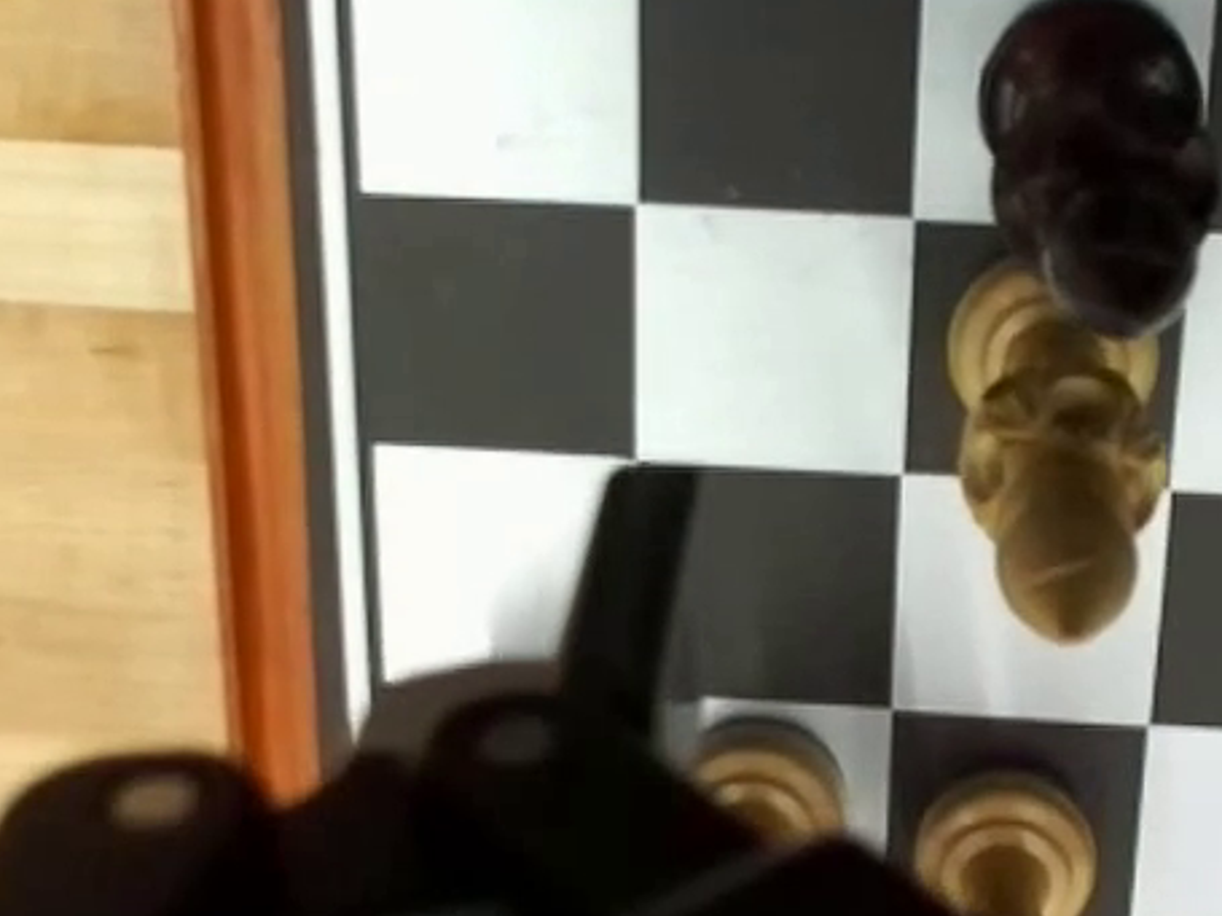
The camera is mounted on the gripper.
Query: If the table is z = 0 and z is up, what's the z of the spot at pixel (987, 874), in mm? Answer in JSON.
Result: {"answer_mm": 30}
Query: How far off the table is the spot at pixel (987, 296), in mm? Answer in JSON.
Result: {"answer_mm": 23}
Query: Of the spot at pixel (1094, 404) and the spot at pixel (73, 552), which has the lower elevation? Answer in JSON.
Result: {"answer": "spot at pixel (73, 552)"}
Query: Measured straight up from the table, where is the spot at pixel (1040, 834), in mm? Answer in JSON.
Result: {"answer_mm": 27}
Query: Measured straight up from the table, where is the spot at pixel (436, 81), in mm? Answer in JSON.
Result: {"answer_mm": 17}
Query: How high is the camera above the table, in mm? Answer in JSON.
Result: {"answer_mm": 286}
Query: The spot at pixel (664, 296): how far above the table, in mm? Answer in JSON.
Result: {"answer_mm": 17}
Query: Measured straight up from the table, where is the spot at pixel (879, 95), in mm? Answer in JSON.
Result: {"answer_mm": 17}
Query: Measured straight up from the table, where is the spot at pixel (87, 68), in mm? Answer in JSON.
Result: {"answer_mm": 0}
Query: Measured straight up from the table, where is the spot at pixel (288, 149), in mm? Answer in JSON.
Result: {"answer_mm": 18}
